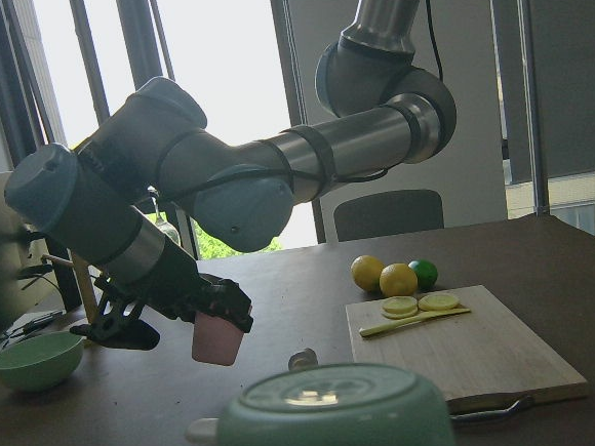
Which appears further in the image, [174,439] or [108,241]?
[174,439]

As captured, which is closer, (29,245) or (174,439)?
(174,439)

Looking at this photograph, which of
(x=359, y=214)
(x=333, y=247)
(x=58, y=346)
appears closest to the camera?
(x=58, y=346)

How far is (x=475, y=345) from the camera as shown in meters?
0.621

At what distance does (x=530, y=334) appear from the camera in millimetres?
621

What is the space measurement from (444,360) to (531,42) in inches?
39.14

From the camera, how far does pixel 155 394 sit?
2.189 ft

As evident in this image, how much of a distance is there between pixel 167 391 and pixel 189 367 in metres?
0.069

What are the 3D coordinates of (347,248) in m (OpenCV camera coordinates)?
(0.135, 0.069, 1.287)

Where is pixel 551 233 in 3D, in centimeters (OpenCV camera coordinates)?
(59.3, 2.4, 110.4)

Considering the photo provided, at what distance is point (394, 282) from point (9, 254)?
2.712ft

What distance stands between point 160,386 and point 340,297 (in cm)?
37.3

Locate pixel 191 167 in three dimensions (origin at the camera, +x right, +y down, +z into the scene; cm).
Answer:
(-10.5, -5.5, 47.4)

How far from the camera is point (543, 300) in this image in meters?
0.747

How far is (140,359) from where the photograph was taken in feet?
2.600

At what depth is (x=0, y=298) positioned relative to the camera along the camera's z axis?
3.232ft

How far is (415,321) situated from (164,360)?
15.92 inches

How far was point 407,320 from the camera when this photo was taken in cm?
70.8

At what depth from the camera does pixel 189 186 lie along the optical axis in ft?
1.556

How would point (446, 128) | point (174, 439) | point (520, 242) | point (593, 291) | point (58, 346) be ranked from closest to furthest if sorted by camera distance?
point (174, 439) < point (446, 128) < point (593, 291) < point (58, 346) < point (520, 242)

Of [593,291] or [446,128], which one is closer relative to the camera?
[446,128]

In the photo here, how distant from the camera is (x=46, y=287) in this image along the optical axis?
3.943 feet

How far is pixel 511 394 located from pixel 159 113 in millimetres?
476
